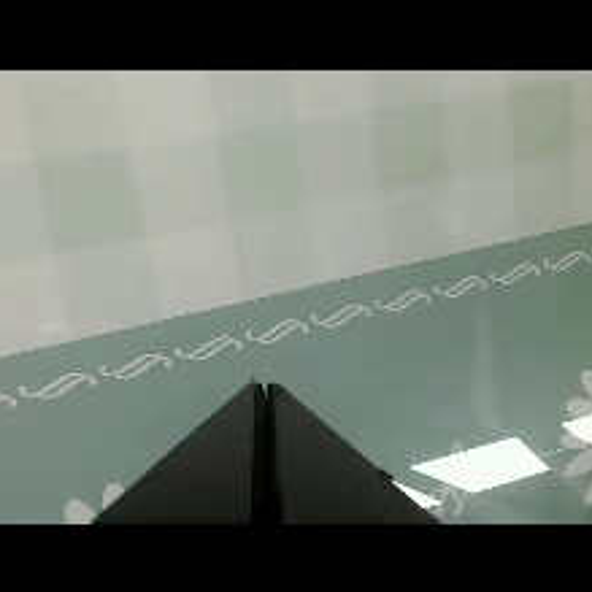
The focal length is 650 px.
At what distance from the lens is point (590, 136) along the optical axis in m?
0.362

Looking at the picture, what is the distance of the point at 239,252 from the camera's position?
305 millimetres

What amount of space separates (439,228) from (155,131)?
151 mm

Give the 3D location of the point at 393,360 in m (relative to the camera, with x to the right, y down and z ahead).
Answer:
(0.051, 0.034, 0.342)

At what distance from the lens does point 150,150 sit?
283 millimetres

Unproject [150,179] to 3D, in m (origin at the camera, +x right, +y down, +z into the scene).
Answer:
(-0.064, -0.051, 0.285)

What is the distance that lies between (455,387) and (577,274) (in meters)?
0.097

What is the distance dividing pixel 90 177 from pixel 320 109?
0.361 feet

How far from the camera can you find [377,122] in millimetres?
318

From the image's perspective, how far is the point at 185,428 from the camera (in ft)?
1.012

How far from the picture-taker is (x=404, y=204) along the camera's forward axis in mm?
330

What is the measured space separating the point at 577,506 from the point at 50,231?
34.3 cm

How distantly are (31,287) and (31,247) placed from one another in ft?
0.057

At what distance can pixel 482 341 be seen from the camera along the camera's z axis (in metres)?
0.359

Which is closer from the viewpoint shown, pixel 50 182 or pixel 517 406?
pixel 50 182

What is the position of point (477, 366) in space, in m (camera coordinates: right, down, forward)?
(0.100, 0.039, 0.360)

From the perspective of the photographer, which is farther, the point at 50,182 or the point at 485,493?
the point at 485,493

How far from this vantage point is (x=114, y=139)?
278 millimetres

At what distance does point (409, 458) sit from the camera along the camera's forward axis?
354 mm

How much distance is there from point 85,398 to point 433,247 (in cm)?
18.8
